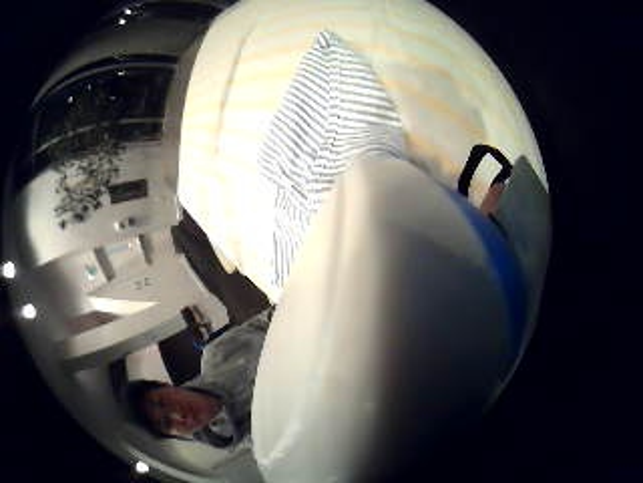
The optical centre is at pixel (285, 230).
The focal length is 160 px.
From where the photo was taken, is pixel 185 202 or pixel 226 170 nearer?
pixel 226 170

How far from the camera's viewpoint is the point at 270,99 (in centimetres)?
23.9

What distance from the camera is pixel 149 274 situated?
2.570 m

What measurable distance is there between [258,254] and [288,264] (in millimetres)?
94

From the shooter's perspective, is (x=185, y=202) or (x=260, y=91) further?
(x=185, y=202)

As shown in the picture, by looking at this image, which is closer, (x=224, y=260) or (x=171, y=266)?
(x=224, y=260)

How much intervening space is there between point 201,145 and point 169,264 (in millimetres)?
3614

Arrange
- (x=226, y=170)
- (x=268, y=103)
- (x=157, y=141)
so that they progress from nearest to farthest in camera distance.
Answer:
(x=268, y=103), (x=226, y=170), (x=157, y=141)

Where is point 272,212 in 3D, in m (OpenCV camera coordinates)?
(-0.025, -0.037, 0.301)

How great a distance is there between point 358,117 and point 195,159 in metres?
0.518

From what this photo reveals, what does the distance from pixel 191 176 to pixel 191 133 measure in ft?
0.519

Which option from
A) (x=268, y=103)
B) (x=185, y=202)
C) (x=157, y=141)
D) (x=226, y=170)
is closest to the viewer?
(x=268, y=103)

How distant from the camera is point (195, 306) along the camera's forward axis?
97.52 inches

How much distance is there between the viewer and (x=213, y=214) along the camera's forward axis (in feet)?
1.513

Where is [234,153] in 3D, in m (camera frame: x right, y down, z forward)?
(-0.122, -0.184, 0.337)

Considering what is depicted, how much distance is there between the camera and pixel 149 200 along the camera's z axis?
87.04 inches

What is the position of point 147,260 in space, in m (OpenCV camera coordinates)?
(-3.132, 0.674, 2.755)

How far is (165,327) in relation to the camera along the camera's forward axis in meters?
2.058

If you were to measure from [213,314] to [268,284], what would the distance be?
285.7 centimetres

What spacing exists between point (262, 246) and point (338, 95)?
1.037ft

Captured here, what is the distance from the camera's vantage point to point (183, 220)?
275.5cm

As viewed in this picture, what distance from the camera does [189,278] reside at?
2915 millimetres

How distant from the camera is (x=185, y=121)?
1.526ft
